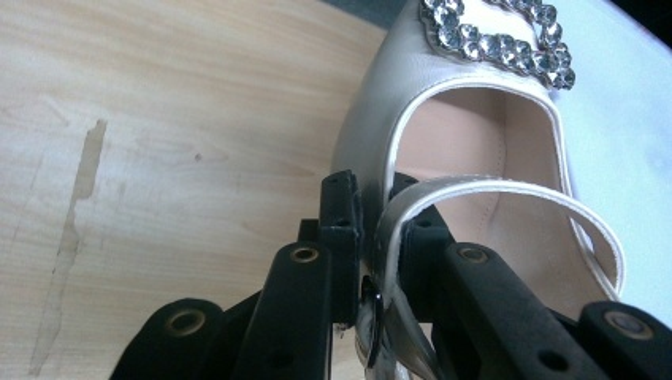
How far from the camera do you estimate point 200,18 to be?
28.4cm

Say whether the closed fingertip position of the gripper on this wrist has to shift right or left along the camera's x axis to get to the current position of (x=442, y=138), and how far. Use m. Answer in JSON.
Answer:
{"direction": "right", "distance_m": 0.035}

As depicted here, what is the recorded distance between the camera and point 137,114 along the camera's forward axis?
237 mm

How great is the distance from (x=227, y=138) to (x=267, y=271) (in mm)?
105

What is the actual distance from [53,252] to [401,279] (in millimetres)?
208

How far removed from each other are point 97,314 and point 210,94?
6.61 inches

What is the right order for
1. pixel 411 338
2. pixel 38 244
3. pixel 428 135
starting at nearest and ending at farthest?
pixel 411 338 < pixel 428 135 < pixel 38 244

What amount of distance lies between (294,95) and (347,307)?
0.256 metres

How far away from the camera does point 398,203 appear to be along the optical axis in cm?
8.9

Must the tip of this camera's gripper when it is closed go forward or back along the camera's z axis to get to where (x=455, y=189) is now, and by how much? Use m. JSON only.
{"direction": "back", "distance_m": 0.023}

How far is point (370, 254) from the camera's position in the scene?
0.303 ft

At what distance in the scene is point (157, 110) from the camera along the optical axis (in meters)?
0.245

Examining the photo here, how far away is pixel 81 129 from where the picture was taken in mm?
218

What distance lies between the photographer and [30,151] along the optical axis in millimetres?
202

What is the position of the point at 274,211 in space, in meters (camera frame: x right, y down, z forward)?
(-0.046, 0.017, 0.264)

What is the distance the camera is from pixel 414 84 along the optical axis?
12.0 cm

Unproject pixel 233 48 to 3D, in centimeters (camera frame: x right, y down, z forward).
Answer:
(-8.6, -12.0, 29.1)

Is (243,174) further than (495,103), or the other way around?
(243,174)

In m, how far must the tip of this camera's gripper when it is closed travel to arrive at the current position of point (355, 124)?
0.033

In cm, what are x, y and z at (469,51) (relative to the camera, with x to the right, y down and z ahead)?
(5.2, -5.3, 13.1)

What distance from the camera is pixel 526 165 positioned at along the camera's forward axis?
0.527ft

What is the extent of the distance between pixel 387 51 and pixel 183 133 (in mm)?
173

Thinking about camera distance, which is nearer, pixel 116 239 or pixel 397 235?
pixel 397 235

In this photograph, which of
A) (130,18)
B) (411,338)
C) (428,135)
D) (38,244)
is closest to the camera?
(411,338)

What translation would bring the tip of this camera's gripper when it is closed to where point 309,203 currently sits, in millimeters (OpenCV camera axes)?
(-31, 5, 168)

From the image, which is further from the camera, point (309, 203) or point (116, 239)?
point (309, 203)

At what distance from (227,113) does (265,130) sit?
32 mm
